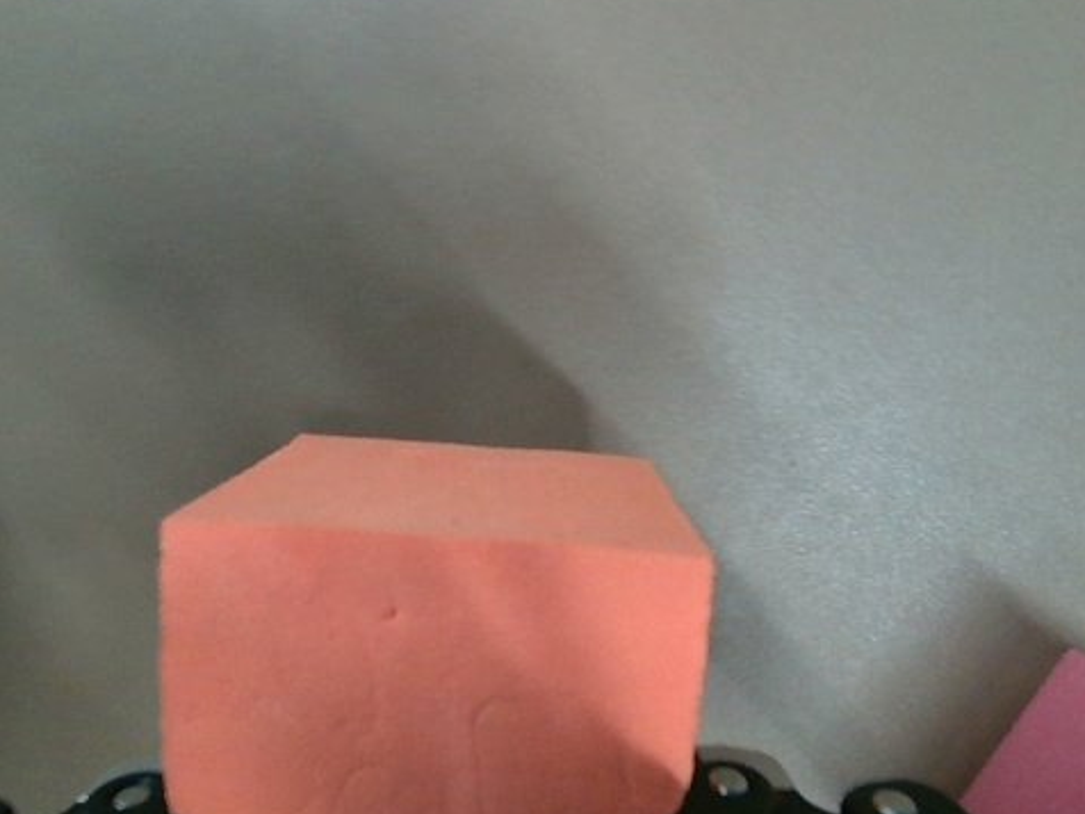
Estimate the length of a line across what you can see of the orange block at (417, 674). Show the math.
True size ≈ 6.1 cm
Edge pixels: (162, 674), (703, 674)
Size in pixels = 703 - 162 = 541 px
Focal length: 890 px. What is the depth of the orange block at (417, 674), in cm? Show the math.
Depth = focal length · true size / size in pixels = 890 · 6.1 / 541 = 10.0 cm
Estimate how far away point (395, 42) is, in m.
0.186
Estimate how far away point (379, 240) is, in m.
0.189
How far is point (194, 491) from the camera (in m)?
0.197
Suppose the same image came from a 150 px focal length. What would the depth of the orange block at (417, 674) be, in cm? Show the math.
Depth = focal length · true size / size in pixels = 150 · 6.1 / 541 = 1.7 cm
